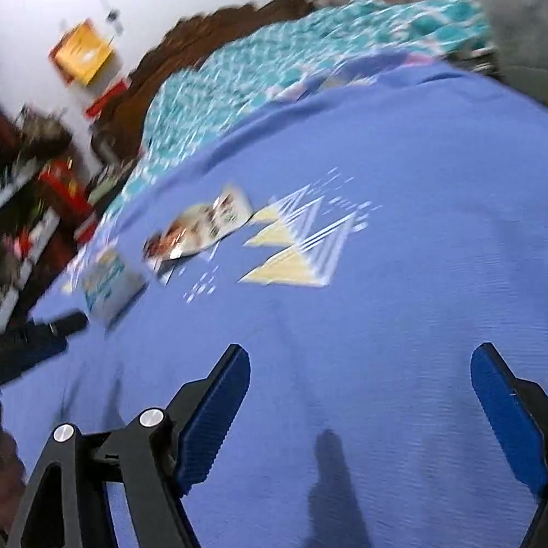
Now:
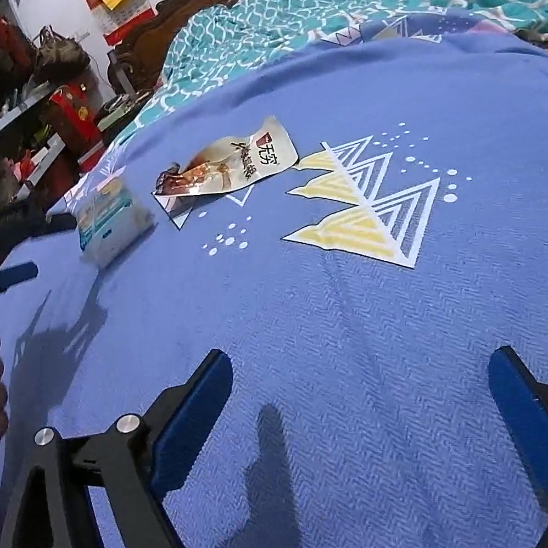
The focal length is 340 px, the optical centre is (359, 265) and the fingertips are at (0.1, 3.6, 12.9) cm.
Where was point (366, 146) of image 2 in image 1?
[303, 195]
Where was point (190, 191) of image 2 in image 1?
[171, 253]
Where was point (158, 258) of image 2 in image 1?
[150, 310]
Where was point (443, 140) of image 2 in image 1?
[363, 178]
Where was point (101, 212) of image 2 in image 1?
[101, 278]
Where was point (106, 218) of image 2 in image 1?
[106, 282]
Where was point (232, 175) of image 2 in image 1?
[202, 236]
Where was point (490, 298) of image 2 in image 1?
[386, 301]
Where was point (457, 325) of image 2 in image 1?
[360, 327]
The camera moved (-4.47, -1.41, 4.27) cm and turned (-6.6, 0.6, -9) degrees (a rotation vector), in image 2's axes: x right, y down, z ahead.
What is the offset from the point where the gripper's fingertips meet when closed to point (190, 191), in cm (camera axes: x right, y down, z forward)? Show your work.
Match in image 1: (171, 253)
Lens distortion: too large to triangulate
Estimated depth ~ 24.2 cm
Right of the camera ~ -13.4 cm
Down from the camera ~ -5.9 cm
From the fingertips = (right, down, depth) - fingertips = (-13.4, -5.9, 24.2) - (0.1, 3.6, 12.9) = (-13.5, -9.5, 11.3) cm
If I closed now, would that point be between the fingertips? no
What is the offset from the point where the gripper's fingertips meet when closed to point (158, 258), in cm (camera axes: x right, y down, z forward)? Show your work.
Match in image 1: (150, 310)
Lens distortion: too large to triangulate
Estimated depth ~ 21.6 cm
Right of the camera ~ -14.6 cm
Down from the camera ~ -0.5 cm
From the fingertips = (right, down, depth) - fingertips = (-14.6, -0.5, 21.6) - (0.1, 3.6, 12.9) = (-14.7, -4.1, 8.7) cm
If I closed now, would that point be between the fingertips? no
